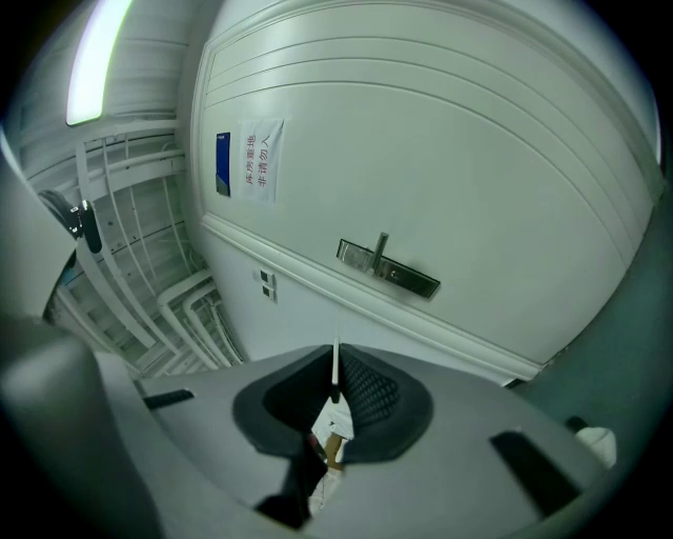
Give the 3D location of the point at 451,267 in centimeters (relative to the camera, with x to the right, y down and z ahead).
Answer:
(32.3, 0.2, 39.3)

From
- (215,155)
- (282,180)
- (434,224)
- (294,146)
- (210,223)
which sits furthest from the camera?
(210,223)

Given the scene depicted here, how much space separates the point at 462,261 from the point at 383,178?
1.015 feet

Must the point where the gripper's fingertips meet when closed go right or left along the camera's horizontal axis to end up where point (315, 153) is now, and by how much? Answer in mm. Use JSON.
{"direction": "left", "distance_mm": 54}

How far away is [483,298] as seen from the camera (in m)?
0.382

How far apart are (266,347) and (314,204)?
4.860 feet

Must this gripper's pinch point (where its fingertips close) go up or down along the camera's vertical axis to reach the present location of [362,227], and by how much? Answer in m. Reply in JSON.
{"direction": "up", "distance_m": 0.168}

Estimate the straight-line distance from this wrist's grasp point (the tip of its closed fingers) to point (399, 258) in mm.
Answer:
401

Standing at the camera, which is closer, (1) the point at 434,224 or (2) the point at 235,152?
(1) the point at 434,224

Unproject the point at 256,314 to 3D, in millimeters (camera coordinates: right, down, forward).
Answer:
(-607, 352, 1093)

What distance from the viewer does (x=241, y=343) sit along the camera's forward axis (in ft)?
6.084

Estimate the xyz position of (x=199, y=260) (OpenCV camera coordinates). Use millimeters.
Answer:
(-1202, -59, 1134)

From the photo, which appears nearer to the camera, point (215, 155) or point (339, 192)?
point (339, 192)

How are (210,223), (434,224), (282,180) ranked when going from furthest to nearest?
(210,223), (282,180), (434,224)

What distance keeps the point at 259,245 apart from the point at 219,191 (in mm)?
369

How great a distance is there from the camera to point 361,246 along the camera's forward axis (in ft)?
1.592

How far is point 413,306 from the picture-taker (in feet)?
1.662

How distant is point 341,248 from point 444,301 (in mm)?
375

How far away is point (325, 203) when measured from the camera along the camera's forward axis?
0.467m

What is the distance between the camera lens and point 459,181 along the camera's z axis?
0.293 meters

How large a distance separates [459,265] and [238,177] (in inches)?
34.01

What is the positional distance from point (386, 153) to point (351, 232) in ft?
0.780

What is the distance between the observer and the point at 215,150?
0.536 metres

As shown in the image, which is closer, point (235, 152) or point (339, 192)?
point (339, 192)

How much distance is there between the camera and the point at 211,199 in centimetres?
70.4

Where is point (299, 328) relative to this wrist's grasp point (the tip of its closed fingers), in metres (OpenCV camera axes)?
(-0.220, 0.316, 0.797)

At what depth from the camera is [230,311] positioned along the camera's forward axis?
137.8 centimetres
